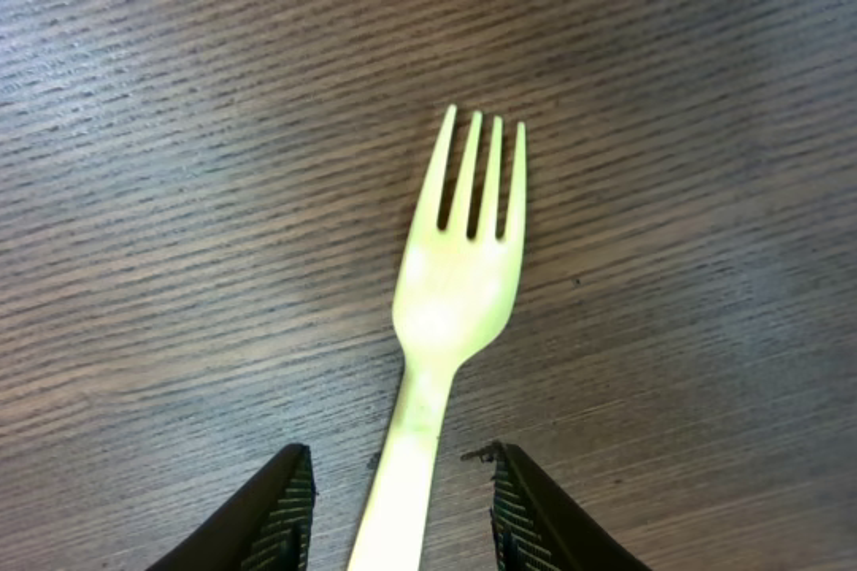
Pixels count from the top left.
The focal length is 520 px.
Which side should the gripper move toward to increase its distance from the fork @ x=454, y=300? left
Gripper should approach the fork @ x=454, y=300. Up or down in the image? up
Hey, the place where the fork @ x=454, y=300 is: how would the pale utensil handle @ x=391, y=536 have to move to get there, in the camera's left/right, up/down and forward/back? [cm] 1.5 cm to the right, 6.6 cm up and 2.6 cm back
